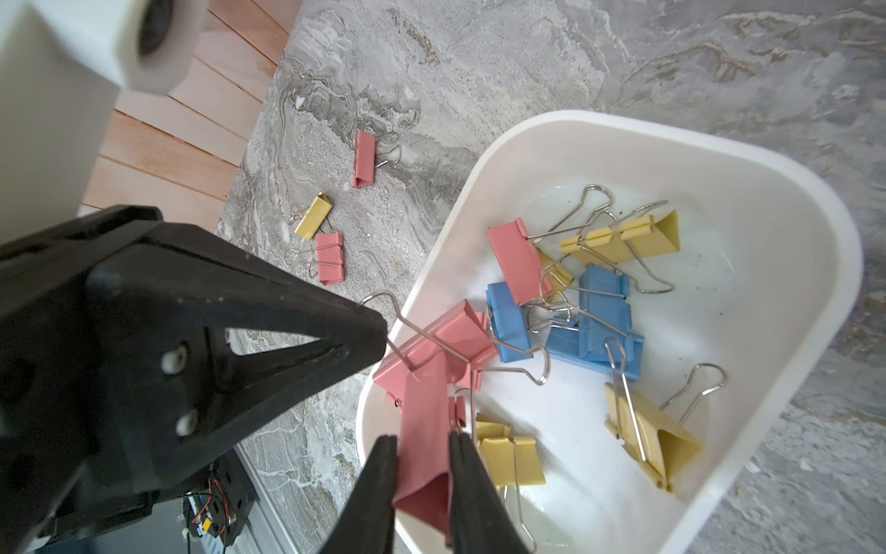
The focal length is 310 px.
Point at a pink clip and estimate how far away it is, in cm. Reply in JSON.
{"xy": [515, 252], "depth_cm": 20.3}
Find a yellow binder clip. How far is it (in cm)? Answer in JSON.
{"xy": [660, 445], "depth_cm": 14.5}
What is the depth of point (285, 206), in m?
0.41
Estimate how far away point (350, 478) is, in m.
0.29
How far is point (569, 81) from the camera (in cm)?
23.6
